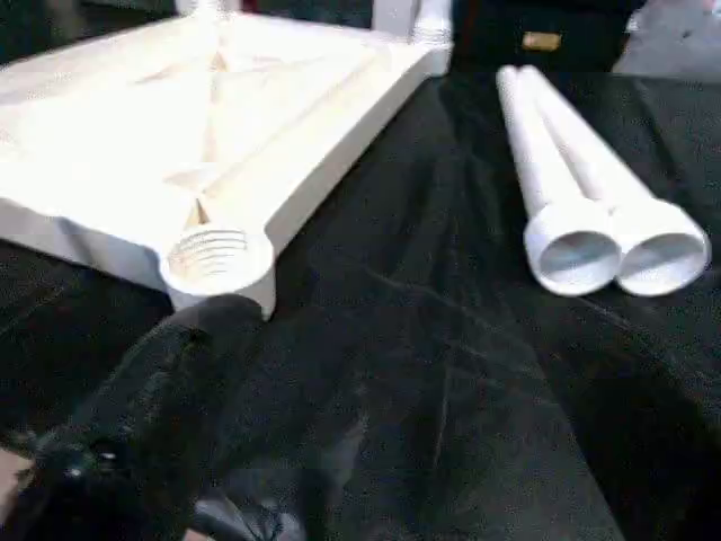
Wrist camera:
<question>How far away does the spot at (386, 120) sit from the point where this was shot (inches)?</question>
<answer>16.6</answer>
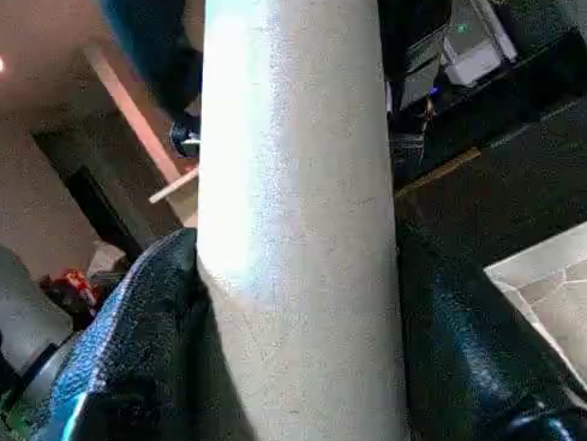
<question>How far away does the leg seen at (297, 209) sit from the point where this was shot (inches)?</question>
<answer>3.3</answer>
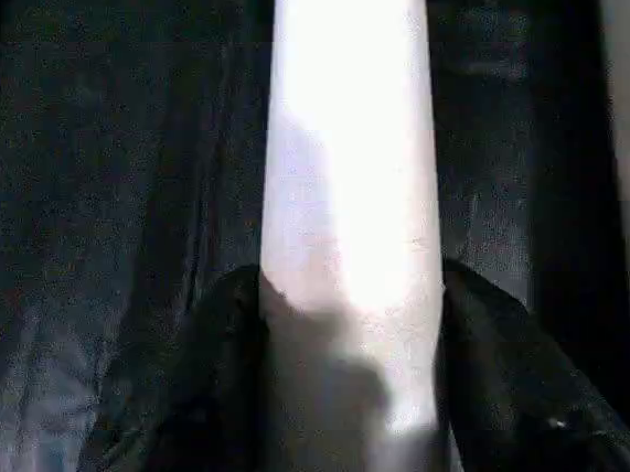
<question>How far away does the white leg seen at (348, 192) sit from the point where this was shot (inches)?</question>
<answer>3.3</answer>
